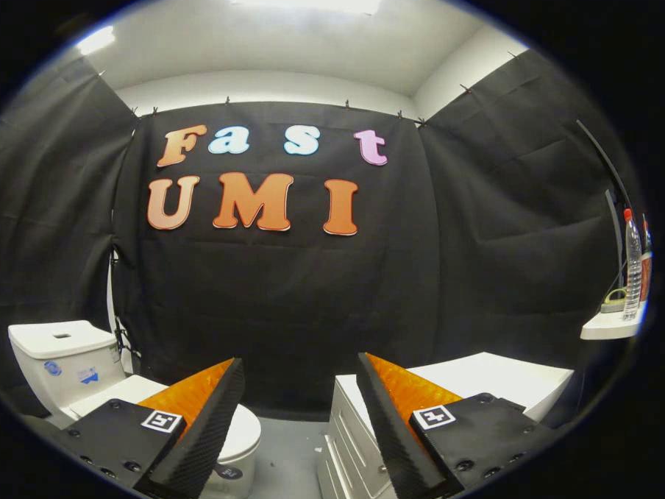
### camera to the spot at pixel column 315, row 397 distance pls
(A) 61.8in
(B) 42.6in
(B)

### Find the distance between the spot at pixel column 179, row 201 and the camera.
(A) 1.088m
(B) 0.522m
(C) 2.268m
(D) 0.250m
(A)

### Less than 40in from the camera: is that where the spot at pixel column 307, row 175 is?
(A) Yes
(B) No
(B)

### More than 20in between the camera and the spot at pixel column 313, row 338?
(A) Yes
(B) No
(A)

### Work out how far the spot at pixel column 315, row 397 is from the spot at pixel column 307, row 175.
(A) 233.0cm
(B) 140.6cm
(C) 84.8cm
(B)

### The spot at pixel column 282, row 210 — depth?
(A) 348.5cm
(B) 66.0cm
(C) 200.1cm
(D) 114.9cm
(D)

